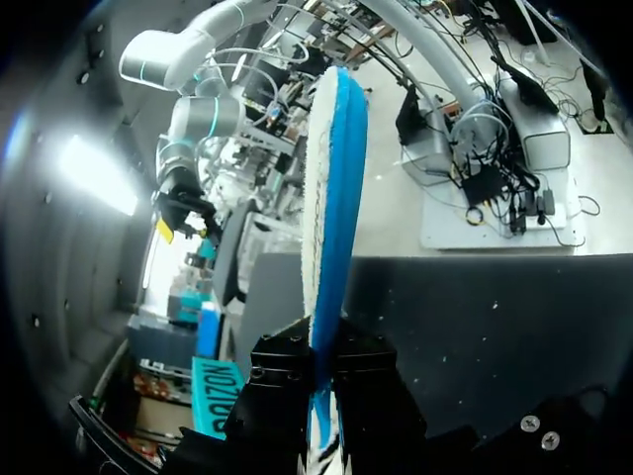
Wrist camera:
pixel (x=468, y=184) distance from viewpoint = 73.6 cm
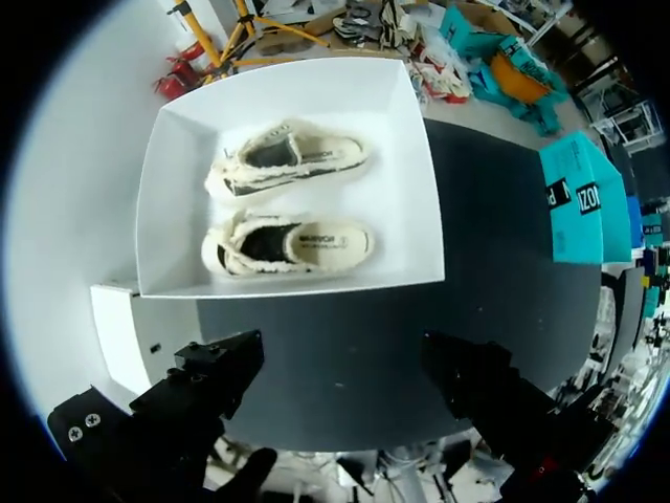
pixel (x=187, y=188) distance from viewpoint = 31.1 cm
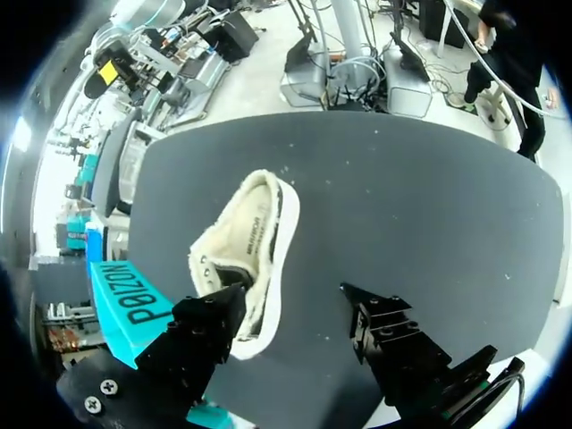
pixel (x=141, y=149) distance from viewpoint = 180.3 cm
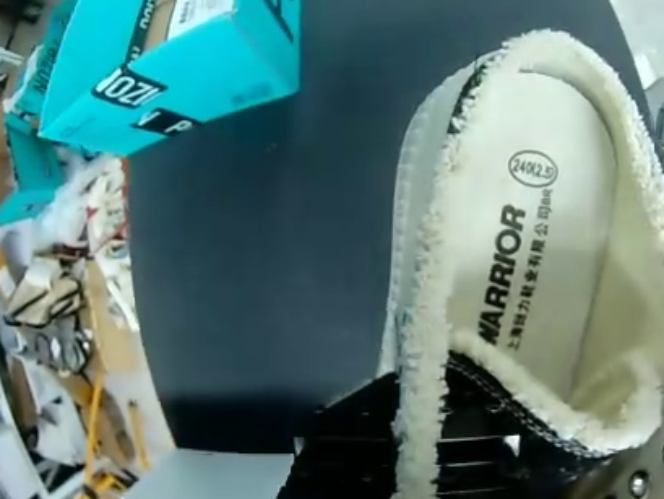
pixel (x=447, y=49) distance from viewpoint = 31.0 cm
